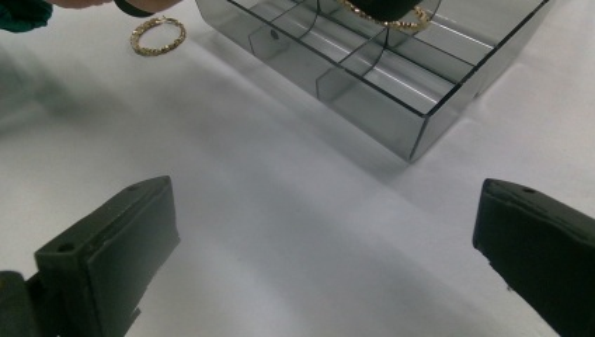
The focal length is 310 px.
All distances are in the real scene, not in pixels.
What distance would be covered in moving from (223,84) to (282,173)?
8.1cm

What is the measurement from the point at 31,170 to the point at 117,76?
82 millimetres

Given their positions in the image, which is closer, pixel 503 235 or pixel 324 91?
pixel 503 235

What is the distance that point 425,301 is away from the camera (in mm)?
125

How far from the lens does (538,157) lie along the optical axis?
0.501ft

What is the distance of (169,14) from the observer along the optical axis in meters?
0.25

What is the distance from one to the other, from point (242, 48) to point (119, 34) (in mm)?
109

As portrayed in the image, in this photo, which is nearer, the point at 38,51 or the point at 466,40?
the point at 466,40

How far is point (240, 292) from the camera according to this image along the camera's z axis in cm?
13.4

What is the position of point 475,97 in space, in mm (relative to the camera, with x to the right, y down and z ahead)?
(103, -41, 176)

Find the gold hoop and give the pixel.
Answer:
(414, 20)

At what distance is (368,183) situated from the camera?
155 mm

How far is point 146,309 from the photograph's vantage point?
0.14 metres

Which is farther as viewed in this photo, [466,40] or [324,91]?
[466,40]

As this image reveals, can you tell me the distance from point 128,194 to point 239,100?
0.13m

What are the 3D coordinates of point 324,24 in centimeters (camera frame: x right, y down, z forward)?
(2.0, -10.4, 22.0)

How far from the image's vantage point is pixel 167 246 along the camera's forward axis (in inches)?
3.39

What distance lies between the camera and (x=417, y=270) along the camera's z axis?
0.13m
